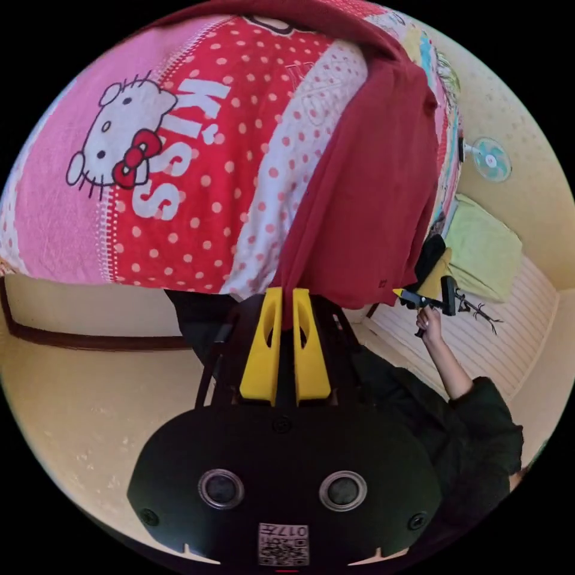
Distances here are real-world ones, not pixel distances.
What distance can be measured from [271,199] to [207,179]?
0.186ft

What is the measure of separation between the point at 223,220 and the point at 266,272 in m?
0.077

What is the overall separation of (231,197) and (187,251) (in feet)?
0.173

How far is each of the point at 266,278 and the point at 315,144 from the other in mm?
151

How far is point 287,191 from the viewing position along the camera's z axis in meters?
0.134

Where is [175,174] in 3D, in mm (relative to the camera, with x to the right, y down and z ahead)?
(-74, -77, 77)

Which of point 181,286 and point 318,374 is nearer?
point 318,374

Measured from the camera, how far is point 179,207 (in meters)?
0.091

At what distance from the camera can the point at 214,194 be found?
0.326ft

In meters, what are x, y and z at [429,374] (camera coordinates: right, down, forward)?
(1.945, 1.129, 1.712)

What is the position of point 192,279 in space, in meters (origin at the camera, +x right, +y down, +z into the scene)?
(-0.089, -0.013, 0.137)

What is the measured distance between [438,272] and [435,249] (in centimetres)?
10.9

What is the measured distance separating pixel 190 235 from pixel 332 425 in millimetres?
140

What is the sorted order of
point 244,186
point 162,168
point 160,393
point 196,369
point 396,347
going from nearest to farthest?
point 162,168 → point 244,186 → point 160,393 → point 196,369 → point 396,347

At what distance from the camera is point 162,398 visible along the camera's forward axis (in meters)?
0.518

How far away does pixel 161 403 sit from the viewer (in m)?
0.491

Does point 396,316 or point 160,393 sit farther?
point 396,316

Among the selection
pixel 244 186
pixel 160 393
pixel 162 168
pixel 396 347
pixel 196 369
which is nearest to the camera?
pixel 162 168

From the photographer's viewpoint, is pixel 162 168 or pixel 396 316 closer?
pixel 162 168

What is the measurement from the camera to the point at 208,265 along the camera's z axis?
0.441ft

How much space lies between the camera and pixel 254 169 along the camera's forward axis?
10.6 cm

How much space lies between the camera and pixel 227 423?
0.045 m

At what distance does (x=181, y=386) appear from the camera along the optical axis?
62.3 centimetres
